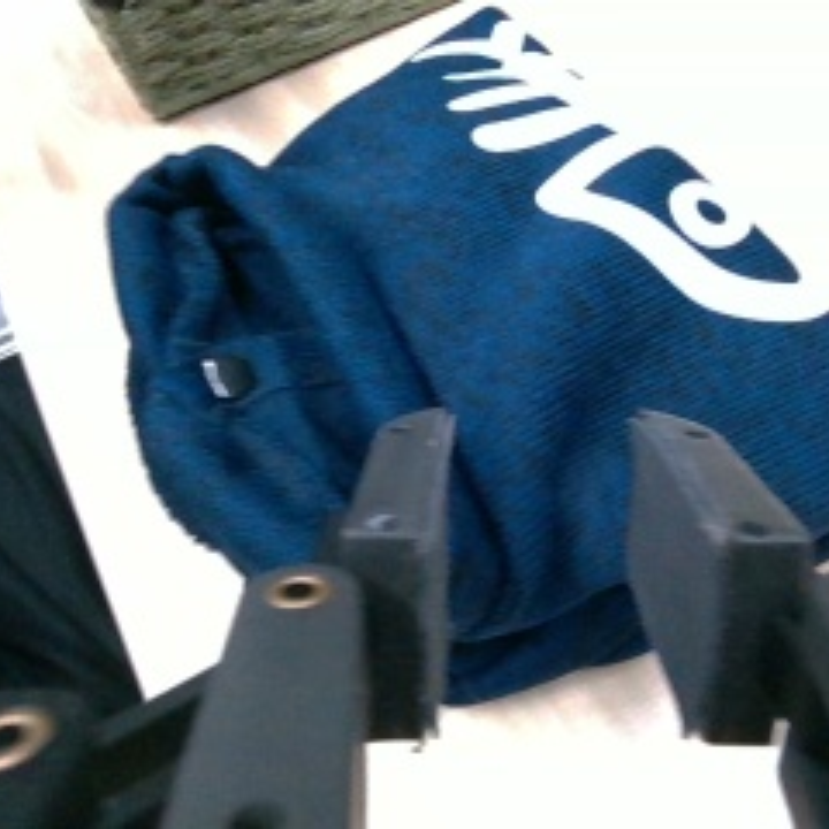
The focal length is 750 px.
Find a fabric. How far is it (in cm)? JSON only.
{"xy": [478, 257], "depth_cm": 17.2}
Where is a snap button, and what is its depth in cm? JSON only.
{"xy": [229, 374], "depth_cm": 17.1}
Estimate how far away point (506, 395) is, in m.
0.152
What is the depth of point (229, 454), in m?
0.165
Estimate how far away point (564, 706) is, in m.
0.174
